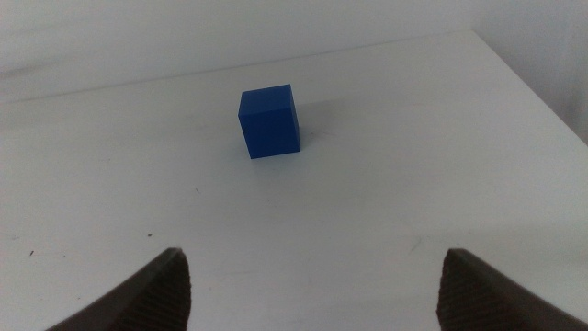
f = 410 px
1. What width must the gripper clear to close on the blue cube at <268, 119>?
about 5.3 cm
